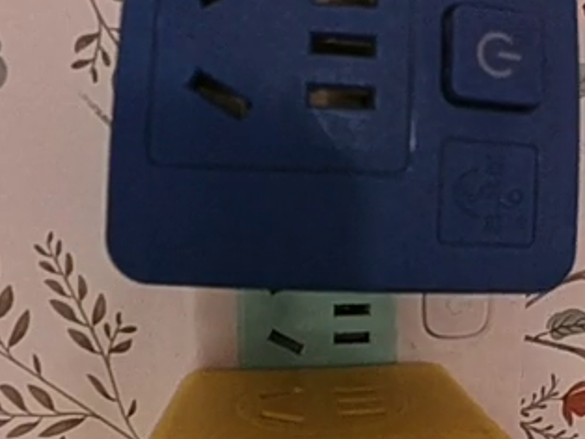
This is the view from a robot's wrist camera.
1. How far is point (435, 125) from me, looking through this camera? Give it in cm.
7.3 cm
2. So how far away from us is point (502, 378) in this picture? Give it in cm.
19.3 cm
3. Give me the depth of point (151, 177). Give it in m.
0.069 m
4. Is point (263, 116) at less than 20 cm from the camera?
yes
